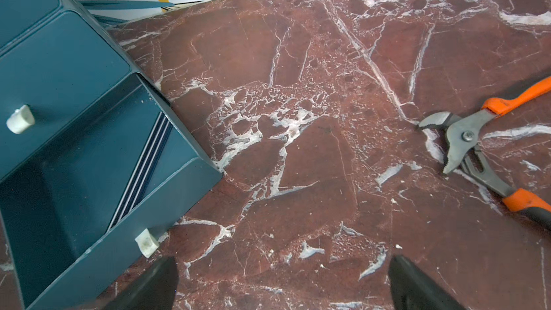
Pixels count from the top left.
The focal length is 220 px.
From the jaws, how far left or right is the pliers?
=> For the pliers: 212 mm right.
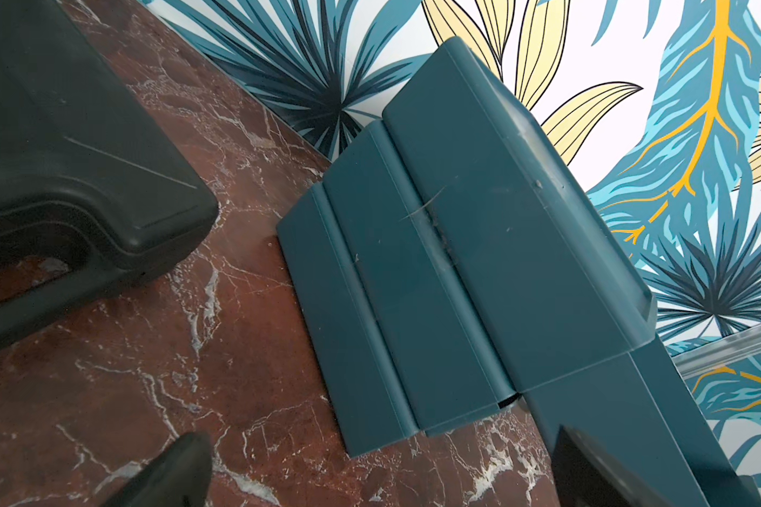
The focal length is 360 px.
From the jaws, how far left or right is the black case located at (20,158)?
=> For the black case located at (20,158): 170 mm left.
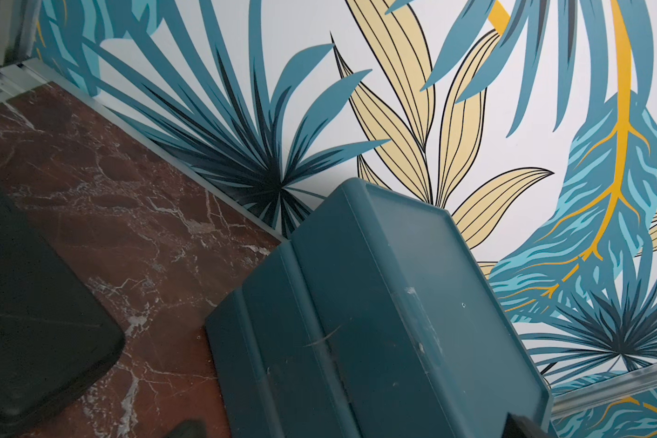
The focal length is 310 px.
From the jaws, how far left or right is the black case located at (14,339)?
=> For the black case located at (14,339): 191 mm left.
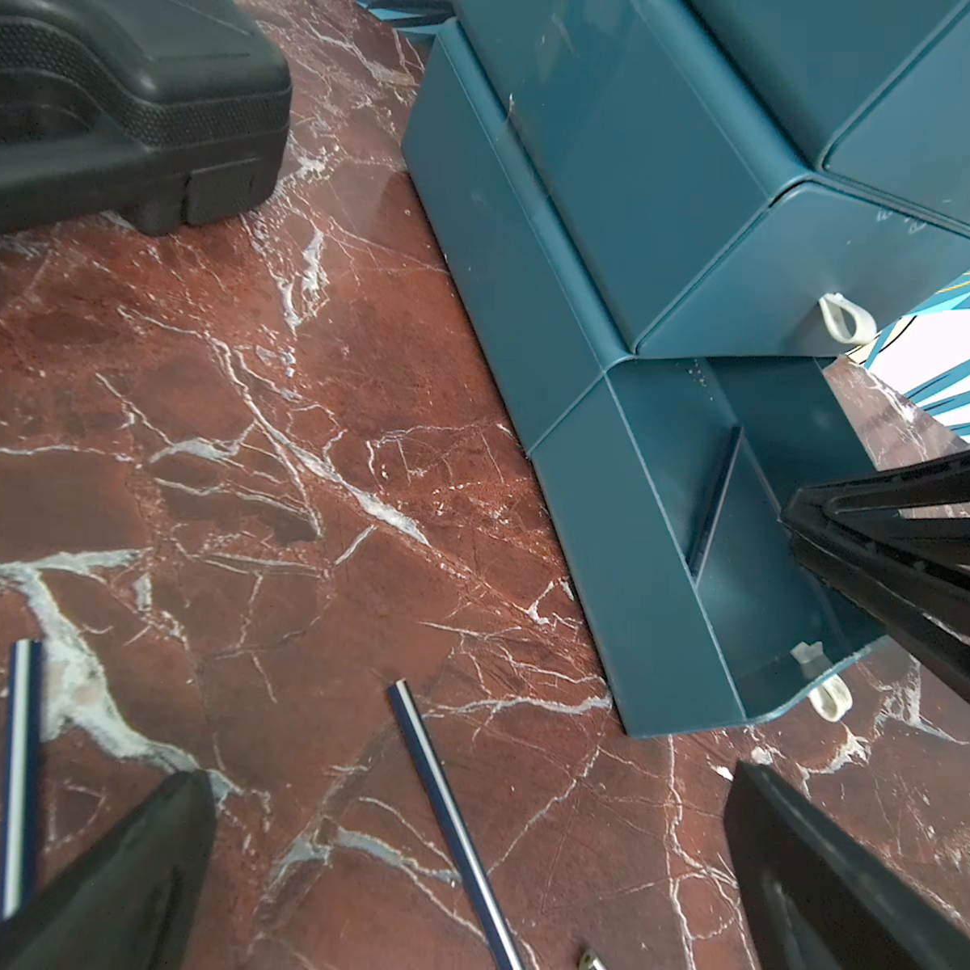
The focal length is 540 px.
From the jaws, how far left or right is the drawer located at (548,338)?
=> For the drawer located at (548,338): 34 mm right.
